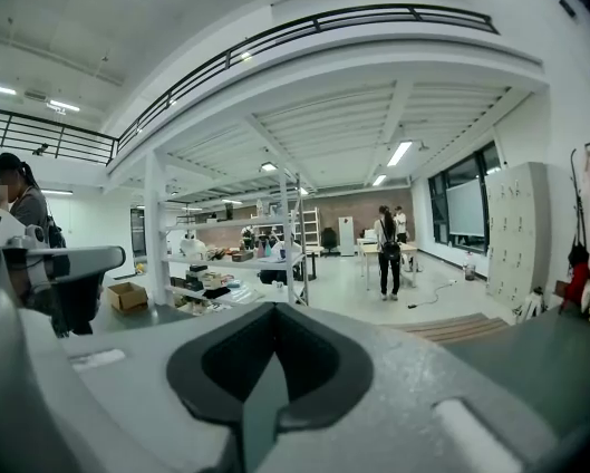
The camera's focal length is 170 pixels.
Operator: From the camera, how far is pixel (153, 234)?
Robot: 1.90 m
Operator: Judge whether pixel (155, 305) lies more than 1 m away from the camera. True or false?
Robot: true
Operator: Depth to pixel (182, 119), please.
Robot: 1.58 m
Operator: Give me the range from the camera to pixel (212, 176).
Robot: 3.55 m
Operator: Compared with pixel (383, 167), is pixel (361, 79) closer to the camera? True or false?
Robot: true
